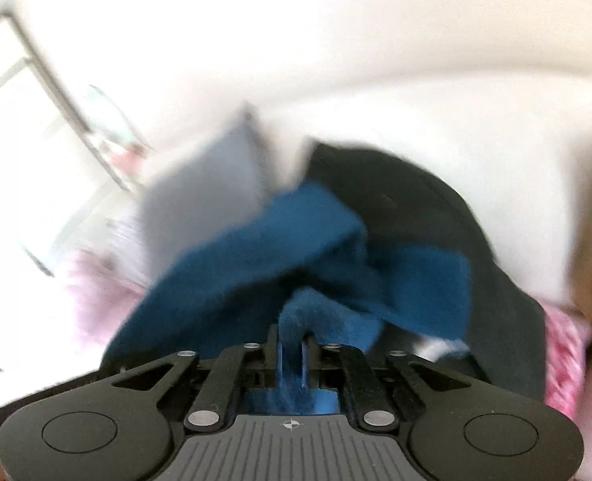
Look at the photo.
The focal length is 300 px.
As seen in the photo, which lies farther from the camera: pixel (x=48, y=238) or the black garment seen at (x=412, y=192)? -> Pixel (x=48, y=238).
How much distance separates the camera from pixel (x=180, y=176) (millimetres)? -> 570mm.
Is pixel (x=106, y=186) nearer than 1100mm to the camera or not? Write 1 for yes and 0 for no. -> 0
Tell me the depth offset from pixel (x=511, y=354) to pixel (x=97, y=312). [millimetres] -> 364mm.
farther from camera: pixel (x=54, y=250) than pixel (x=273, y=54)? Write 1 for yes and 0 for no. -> 1
